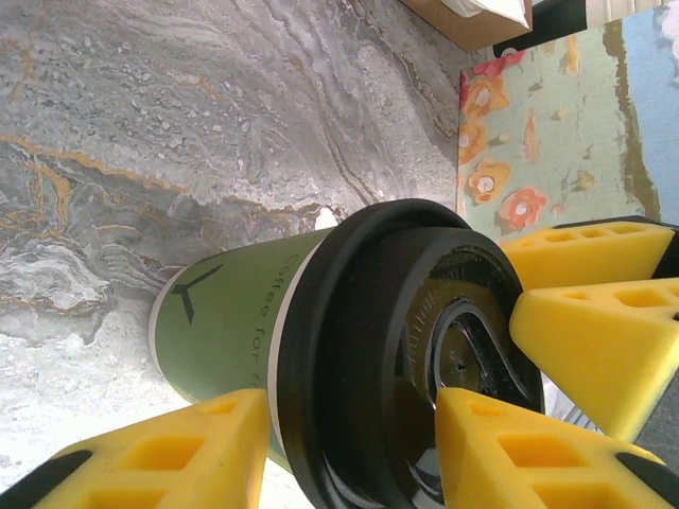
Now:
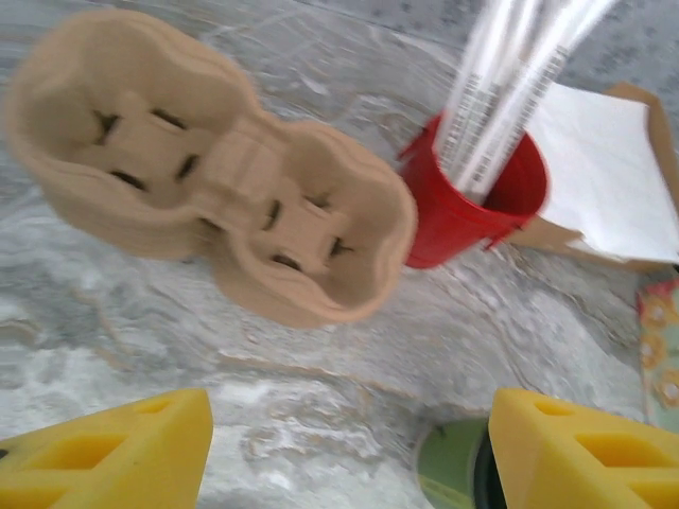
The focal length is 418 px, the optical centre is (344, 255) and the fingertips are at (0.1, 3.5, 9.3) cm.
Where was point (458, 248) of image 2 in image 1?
out of view
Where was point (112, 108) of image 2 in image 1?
out of view
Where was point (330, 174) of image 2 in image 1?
out of view
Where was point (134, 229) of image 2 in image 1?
out of view
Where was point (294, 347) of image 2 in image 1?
out of view
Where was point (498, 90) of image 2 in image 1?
out of view
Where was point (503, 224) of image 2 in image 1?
out of view
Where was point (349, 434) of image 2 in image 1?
[22, 266]
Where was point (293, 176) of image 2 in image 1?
out of view
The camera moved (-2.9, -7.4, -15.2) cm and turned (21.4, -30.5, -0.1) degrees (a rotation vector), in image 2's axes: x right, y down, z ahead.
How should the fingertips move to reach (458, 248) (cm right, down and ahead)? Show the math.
Same point in image 1: out of view, so can't triangulate
Depth by eye ≈ 33.1 cm
Right of the camera = (x - centre x) · depth / focal length = (458 - 344) · 33.1 / 418 = 9.0 cm
Down from the camera = (y - centre y) · depth / focal length = (248 - 255) · 33.1 / 418 = -0.6 cm
From the fingertips = (right, down, depth) - fingertips = (9.0, -0.6, 33.1) - (0.1, 3.5, 9.3) = (8.9, -4.1, 23.8) cm
Between the fingers? no
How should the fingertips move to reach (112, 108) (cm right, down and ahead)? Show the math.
Same point in image 1: out of view, so can't triangulate
Depth by eye ≈ 23.1 cm
Right of the camera ≈ -13.0 cm
Down from the camera ≈ -8.2 cm
From the fingertips = (right, down, depth) - fingertips = (-13.0, -8.2, 23.1) - (0.1, 3.5, 9.3) = (-13.1, -11.7, 13.8) cm
Between the fingers? no
